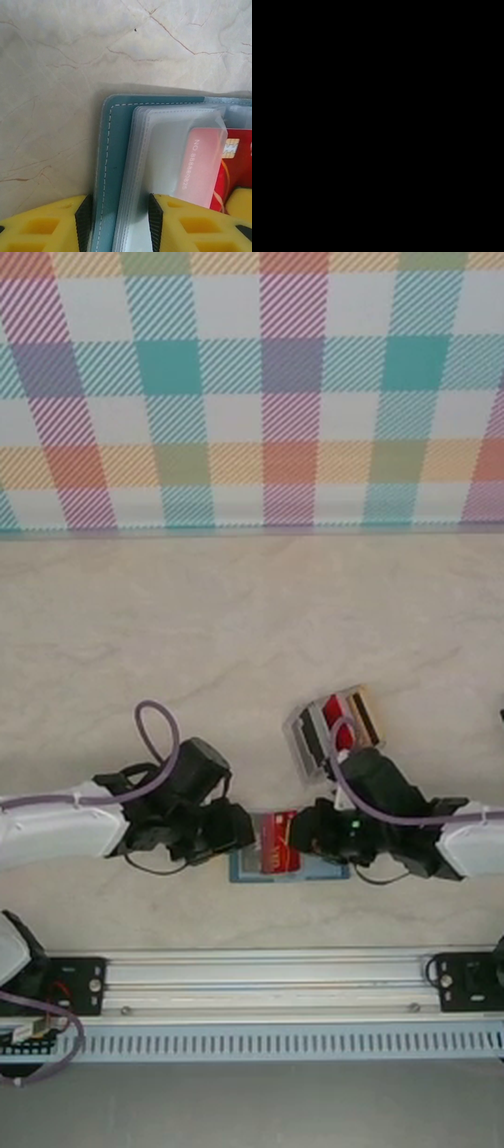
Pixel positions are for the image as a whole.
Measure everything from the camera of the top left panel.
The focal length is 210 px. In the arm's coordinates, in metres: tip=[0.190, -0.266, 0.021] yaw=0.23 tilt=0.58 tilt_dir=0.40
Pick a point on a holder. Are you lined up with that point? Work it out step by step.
Holder: at (110, 158)
Going straight down, the gripper lands at: (119, 204)
Gap right in the picture ≈ -0.002 m
Gap up in the picture ≈ 0.023 m
Picture right, in the arm's axes = (cos(yaw), sin(yaw)) = (cos(0.23), sin(0.23)) = (0.974, 0.228)
Picture up, in the arm's axes = (-sin(yaw), cos(yaw)) = (-0.228, 0.974)
Move = gap right * picture right + gap up * picture up = -0.002 * (0.974, 0.228) + 0.023 * (-0.228, 0.974) = (-0.007, 0.022) m
Goal = tip + move = (0.190, -0.266) + (-0.007, 0.022) = (0.183, -0.244) m
Distance to move = sqrt((-0.007)^2 + 0.022^2) = 0.023 m
Lined up (within 0.02 m)? 0.023 >= 0.02, so no
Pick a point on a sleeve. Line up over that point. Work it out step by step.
Sleeve: at (173, 142)
Going straight down, the gripper lands at: (119, 204)
Gap right in the picture ≈ 0.026 m
Gap up in the picture ≈ 0.027 m
Picture right, in the arm's axes = (cos(yaw), sin(yaw)) = (cos(0.23), sin(0.23)) = (0.974, 0.228)
Picture up, in the arm's axes = (-sin(yaw), cos(yaw)) = (-0.228, 0.974)
Move = gap right * picture right + gap up * picture up = 0.026 * (0.974, 0.228) + 0.027 * (-0.228, 0.974) = (0.019, 0.032) m
Goal = tip + move = (0.190, -0.266) + (0.019, 0.032) = (0.209, -0.234) m
Distance to move = sqrt(0.019^2 + 0.032^2) = 0.037 m
Already lined up (within 0.02 m)? 0.037 >= 0.02, so no
